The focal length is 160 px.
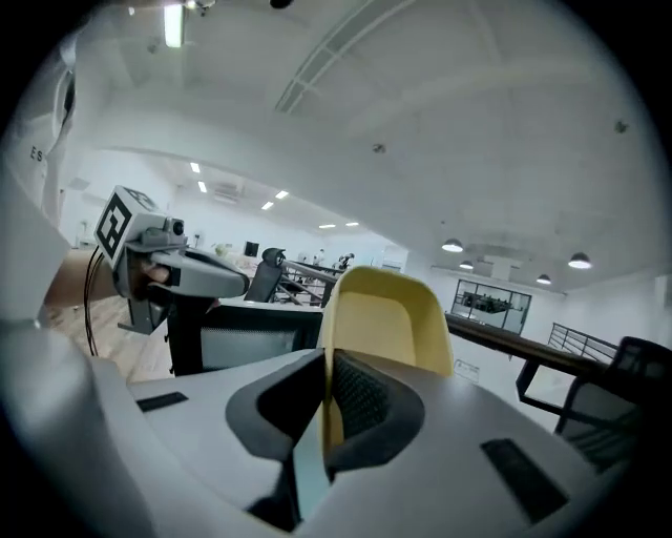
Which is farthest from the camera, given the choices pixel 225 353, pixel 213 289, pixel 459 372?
pixel 225 353

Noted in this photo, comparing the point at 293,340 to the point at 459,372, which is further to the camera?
the point at 293,340

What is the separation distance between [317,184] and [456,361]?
3.000 meters

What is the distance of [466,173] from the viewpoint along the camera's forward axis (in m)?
2.306

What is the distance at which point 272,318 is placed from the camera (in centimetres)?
32.3

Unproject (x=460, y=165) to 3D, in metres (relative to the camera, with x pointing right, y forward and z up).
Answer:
(2.404, 2.209, 2.002)

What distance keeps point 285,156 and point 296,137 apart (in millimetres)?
378

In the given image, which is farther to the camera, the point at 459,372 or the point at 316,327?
the point at 316,327

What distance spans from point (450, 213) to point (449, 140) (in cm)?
231.2

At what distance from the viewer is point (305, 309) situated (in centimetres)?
36.5

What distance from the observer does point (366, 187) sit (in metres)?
3.101

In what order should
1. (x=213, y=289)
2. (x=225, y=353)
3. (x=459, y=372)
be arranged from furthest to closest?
(x=225, y=353)
(x=459, y=372)
(x=213, y=289)

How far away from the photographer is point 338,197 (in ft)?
9.653

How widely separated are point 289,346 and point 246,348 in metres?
0.103

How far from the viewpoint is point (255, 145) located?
1.867 meters

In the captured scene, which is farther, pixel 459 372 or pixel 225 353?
pixel 225 353

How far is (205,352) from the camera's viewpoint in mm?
266

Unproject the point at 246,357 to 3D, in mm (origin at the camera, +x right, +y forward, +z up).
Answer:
(-205, 316, -204)

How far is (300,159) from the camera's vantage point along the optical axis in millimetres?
2300

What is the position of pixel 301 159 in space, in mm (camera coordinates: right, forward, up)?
(-538, 2311, 1868)

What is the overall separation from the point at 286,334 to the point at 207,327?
173mm

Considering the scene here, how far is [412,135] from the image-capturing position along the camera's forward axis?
2.043 m

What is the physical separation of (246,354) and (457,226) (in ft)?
18.664
